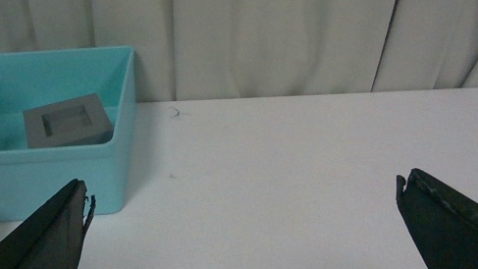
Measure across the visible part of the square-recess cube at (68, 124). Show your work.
Actual size ≈ 8.9 cm
Endpoints: (26, 135), (107, 115)
Apparent size = sqrt((107 - 26)^2 + (135 - 115)^2) = 83 px
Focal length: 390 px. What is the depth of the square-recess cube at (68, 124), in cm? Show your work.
Distance = focal length * actual size / apparent size = 390 * 8.9 / 83 = 41.8 cm
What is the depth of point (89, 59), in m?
0.565
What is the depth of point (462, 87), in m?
0.645
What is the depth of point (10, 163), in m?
0.373
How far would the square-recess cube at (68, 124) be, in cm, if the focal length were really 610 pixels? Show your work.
Distance = focal length * actual size / apparent size = 610 * 8.9 / 83 = 65.4 cm
